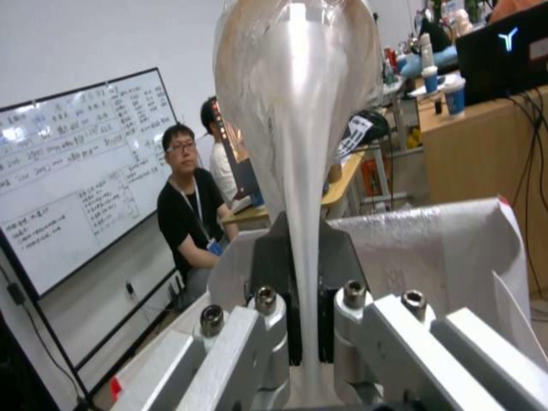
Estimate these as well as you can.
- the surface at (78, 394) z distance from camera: 208cm
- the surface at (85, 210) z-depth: 209cm
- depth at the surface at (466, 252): 23cm
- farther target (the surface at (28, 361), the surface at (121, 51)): the surface at (121, 51)
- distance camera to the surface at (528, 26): 111cm
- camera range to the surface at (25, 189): 182cm
